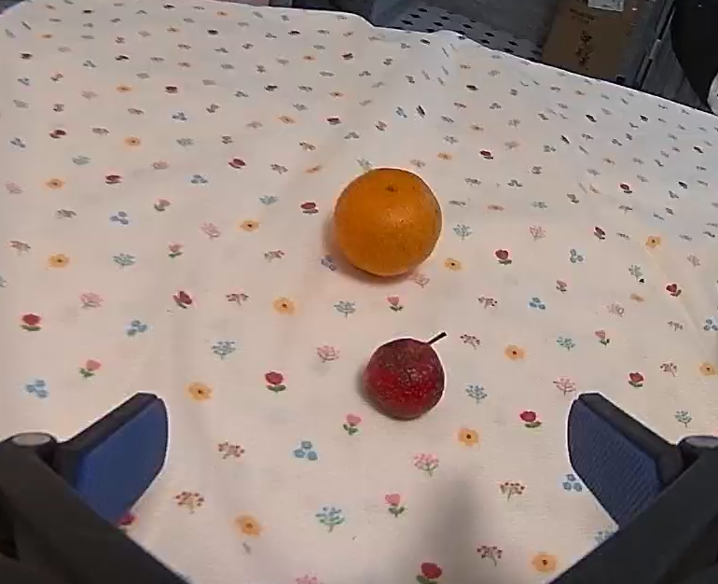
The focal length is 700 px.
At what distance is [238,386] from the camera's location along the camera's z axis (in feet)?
0.730

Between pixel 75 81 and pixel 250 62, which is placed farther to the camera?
pixel 250 62

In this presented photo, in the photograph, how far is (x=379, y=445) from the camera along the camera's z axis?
21.9cm

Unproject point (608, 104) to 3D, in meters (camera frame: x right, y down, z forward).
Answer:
(0.180, -0.133, 0.467)

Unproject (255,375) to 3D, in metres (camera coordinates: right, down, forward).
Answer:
(-0.034, 0.028, 0.227)

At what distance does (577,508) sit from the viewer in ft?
0.702

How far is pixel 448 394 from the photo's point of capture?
240 millimetres

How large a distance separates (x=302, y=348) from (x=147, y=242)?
0.248 ft

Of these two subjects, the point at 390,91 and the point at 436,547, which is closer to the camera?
the point at 436,547

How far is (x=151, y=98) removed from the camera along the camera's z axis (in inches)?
13.39

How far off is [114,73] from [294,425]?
0.782ft

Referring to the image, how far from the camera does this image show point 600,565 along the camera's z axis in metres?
0.068

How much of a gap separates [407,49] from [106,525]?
1.316 feet

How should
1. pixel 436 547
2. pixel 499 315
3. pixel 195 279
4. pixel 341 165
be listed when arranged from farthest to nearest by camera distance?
1. pixel 341 165
2. pixel 499 315
3. pixel 195 279
4. pixel 436 547

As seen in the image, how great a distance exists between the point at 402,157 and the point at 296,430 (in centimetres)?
17.8

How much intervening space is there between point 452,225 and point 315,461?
0.460 ft

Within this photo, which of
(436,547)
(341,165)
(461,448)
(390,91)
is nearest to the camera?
(436,547)

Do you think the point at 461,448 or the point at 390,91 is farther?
the point at 390,91

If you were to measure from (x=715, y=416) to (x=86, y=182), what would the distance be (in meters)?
0.281

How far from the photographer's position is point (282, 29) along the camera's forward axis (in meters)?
0.442

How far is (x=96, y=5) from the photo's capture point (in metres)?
0.423

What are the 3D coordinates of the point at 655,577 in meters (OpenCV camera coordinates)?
(0.031, 0.031, 0.065)

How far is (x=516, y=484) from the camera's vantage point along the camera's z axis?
0.218 meters
